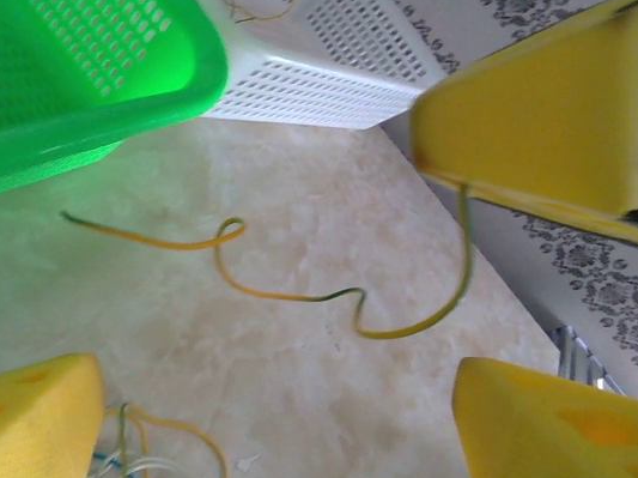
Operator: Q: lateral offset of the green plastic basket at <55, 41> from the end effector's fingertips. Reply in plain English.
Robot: 14.7 centimetres to the left, roughly.
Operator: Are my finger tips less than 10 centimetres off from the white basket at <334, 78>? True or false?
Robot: false
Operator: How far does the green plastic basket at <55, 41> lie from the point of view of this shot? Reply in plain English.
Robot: It's 30.7 centimetres away.
